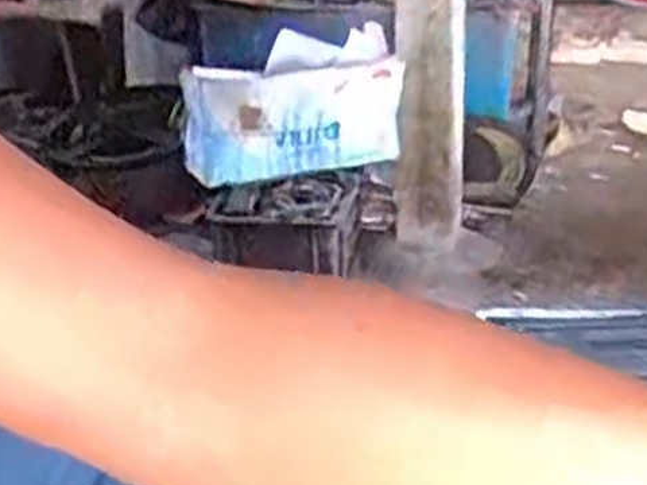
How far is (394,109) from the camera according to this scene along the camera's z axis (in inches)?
70.93

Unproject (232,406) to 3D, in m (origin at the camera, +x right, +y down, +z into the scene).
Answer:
(-0.026, 0.047, 0.304)

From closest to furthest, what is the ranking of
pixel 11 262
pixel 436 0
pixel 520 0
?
pixel 11 262 → pixel 436 0 → pixel 520 0

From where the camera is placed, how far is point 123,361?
30.5cm

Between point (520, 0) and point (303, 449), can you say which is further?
point (520, 0)

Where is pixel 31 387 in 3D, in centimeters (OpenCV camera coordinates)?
(-8.5, 4.2, 30.3)

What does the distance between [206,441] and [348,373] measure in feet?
0.149

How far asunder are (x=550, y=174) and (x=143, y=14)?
107.4 cm

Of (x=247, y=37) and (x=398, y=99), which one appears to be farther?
(x=247, y=37)

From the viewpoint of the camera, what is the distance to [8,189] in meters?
0.309

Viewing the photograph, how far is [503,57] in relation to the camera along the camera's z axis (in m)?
2.019

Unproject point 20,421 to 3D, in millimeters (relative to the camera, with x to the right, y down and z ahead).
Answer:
(-90, 53, 311)

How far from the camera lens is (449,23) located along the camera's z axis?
70.71 inches

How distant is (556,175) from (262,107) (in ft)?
3.102

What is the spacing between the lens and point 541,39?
98.41 inches

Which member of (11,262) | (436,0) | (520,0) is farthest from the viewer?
(520,0)

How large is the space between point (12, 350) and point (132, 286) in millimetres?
40

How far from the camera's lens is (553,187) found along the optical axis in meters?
2.356

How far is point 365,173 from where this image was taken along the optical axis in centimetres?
196.5

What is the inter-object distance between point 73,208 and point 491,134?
176.4cm

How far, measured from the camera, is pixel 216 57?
7.147ft

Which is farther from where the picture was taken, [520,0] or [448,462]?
[520,0]

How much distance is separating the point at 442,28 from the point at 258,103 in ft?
1.115
